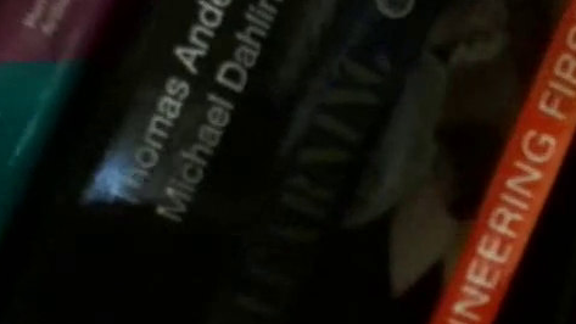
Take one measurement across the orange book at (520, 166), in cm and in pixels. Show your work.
Real size ≈ 1.1 cm
Edge pixels: (500, 158), (555, 181)
Size in pixels = √((555 - 500)² + (181 - 158)²) = 60 px
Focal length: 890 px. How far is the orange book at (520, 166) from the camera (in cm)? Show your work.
Distance = focal length × real size / size in pixels = 890 × 1.1 / 60 = 16.3 cm
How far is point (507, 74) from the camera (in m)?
0.166
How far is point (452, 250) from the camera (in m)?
0.162
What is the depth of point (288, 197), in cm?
18.5
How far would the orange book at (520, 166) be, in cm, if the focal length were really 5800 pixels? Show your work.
Distance = focal length × real size / size in pixels = 5800 × 1.1 / 60 = 106.3 cm
